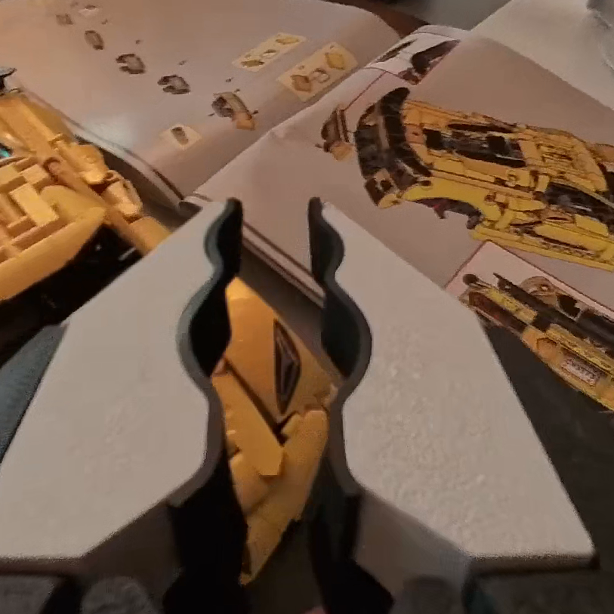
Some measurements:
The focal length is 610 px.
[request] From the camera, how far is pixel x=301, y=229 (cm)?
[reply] around 28 centimeters
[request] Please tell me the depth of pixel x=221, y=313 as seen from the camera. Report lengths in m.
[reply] around 0.11 meters
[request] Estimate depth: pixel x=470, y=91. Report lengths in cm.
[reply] around 32 centimeters
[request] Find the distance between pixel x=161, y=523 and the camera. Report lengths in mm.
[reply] around 69 millimeters
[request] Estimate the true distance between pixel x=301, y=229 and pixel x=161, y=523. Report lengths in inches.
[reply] around 9 inches
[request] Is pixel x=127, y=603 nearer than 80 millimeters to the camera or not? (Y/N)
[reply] Y
